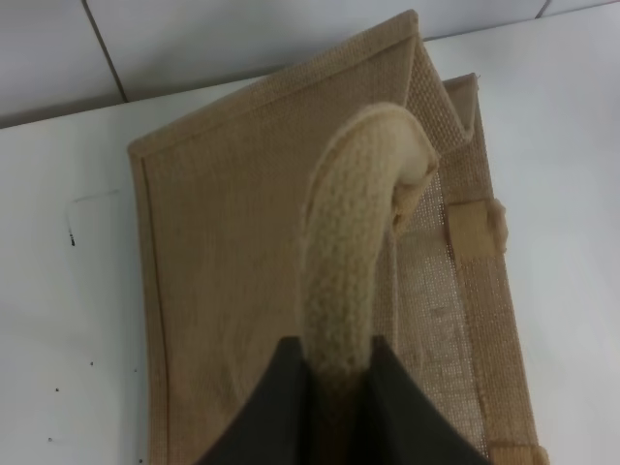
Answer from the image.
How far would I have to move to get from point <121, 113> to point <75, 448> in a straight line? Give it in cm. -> 27.4 cm
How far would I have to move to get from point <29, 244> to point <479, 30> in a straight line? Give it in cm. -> 44.4 cm
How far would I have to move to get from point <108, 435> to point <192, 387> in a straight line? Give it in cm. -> 7.5 cm
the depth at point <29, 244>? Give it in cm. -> 48.4 cm
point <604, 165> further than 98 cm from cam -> no
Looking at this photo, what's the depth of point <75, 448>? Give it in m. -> 0.452 m
